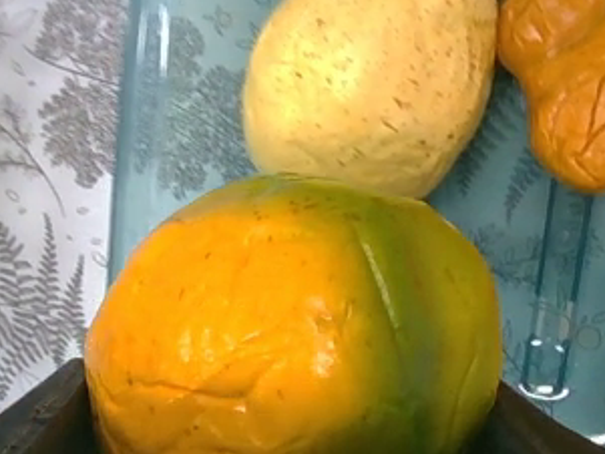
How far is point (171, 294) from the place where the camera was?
0.355 feet

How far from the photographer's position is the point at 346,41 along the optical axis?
0.22 metres

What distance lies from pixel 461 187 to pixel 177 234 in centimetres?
18.0

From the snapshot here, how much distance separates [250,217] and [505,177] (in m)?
0.18

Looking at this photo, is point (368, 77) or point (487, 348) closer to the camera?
point (487, 348)

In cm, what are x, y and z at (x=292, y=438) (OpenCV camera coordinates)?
(-0.1, 2.7, 10.0)

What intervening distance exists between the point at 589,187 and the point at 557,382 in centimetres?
7.8

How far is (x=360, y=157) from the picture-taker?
0.741ft

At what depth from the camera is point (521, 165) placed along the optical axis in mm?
269

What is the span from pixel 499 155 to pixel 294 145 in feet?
0.27

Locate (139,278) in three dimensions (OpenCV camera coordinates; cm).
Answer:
(-2.4, 0.8, 11.4)

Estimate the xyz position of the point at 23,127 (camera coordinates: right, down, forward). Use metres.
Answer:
(-0.130, -0.046, 0.368)

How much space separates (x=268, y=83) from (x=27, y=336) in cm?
21.1

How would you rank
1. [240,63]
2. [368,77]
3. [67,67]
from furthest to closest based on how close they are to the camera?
[67,67] → [240,63] → [368,77]

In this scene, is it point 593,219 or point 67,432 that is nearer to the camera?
point 67,432

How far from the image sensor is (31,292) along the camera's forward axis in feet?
1.22

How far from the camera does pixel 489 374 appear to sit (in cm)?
11.8

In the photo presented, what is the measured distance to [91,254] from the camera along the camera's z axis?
1.162ft

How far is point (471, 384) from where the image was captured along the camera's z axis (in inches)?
4.44

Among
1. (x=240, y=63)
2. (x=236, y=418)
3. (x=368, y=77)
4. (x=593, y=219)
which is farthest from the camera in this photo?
(x=240, y=63)

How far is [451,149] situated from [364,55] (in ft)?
0.13

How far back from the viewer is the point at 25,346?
0.38 metres

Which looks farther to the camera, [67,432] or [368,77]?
[368,77]
